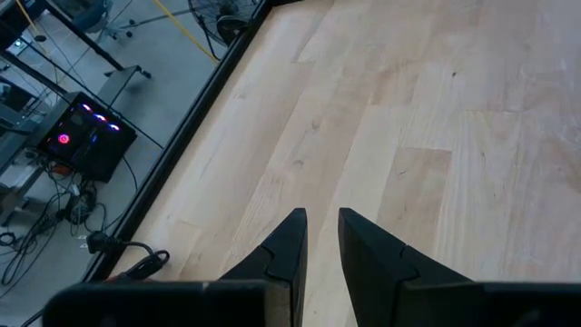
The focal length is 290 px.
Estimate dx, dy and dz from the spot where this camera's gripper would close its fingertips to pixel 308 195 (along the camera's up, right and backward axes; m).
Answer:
(-0.011, 0.006, -0.193)

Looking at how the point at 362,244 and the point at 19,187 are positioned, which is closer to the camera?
the point at 362,244

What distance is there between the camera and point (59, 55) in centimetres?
301.2

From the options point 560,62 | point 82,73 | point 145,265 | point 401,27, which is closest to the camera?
point 560,62

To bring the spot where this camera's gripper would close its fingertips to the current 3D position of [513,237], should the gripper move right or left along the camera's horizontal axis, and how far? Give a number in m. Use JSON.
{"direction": "right", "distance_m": 0.147}

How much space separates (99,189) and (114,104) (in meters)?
1.122

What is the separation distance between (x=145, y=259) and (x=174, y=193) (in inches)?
4.19

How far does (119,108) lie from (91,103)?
0.772 meters

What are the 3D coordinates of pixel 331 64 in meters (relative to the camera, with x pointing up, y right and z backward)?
(0.138, 0.052, -0.396)

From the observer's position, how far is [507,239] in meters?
0.208

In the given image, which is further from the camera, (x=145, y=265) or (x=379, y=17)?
(x=379, y=17)

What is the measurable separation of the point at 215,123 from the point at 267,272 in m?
0.407

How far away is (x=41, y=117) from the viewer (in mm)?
2111

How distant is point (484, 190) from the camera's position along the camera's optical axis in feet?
0.762

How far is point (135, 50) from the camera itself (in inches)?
140.59

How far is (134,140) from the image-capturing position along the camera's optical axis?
7.894ft

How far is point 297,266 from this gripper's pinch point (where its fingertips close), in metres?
0.044

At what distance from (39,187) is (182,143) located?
2940mm

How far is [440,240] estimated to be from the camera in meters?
0.227

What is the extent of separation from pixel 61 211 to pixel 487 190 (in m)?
2.752

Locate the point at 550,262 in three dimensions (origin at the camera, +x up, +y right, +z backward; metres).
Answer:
(-0.064, 0.170, -0.192)

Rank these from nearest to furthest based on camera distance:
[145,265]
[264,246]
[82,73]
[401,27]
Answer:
[264,246], [145,265], [401,27], [82,73]

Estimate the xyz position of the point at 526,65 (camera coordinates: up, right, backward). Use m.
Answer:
(0.094, 0.218, -0.271)

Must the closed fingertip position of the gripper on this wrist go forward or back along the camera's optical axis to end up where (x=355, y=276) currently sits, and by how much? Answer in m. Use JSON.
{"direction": "back", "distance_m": 0.025}

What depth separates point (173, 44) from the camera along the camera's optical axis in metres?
3.136

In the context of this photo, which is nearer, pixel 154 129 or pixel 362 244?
pixel 362 244

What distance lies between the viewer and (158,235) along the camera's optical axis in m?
0.370
